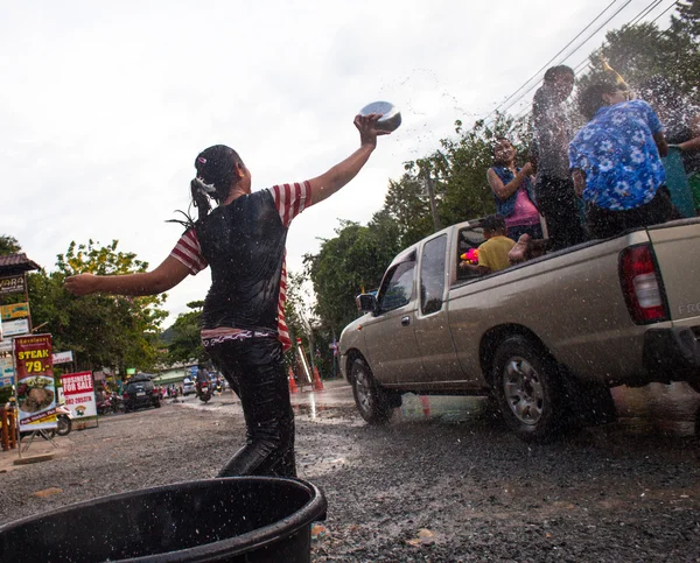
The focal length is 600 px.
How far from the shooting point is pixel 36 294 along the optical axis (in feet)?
97.7

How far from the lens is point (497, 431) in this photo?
213 inches

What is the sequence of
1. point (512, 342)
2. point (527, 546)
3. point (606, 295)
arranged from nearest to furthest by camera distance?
point (527, 546) < point (606, 295) < point (512, 342)

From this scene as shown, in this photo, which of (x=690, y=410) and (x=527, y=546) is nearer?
(x=527, y=546)

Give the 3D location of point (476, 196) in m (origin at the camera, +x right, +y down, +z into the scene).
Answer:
(3.78, -2.54, 18.05)

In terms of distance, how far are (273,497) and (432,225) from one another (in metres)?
24.6

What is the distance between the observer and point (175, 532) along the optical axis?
1.85 meters

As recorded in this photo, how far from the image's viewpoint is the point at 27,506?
210 inches

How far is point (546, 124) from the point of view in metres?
4.88

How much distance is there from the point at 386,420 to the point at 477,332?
2.48m

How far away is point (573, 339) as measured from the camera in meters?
4.02

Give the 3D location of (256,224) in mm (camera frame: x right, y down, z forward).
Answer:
(-397, -241, 2551)

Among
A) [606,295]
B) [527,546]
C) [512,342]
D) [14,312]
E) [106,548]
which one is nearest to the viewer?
[106,548]

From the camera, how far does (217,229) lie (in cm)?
258

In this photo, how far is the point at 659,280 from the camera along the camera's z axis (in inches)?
137

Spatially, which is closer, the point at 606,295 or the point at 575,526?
the point at 575,526

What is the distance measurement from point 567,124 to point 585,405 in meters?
2.24

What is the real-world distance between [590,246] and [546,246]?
4.16 feet

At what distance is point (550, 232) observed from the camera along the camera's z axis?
487 centimetres

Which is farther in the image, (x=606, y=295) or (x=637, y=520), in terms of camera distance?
(x=606, y=295)

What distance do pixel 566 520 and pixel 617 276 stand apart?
1499 mm

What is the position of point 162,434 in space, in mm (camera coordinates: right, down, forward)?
(-3439, 2807, 11094)

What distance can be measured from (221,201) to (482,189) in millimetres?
16031
